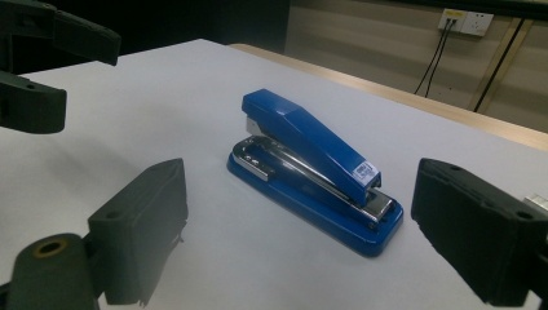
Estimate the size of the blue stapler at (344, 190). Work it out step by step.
Actual span: about 12.9 cm
Opposite edges: (247, 127), (398, 226)
Span in pixels = sqrt((398 - 247)^2 + (226 - 127)^2) = 181 px
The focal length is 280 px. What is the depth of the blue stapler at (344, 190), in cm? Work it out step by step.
Distance from the camera = focal length * actual span / span in pixels = 280 * 12.9 / 181 = 20.0 cm
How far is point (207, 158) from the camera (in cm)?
24.1
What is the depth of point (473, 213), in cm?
6.5
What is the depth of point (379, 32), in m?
1.310
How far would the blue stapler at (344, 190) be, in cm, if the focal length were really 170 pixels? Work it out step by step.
Distance from the camera = focal length * actual span / span in pixels = 170 * 12.9 / 181 = 12.1 cm
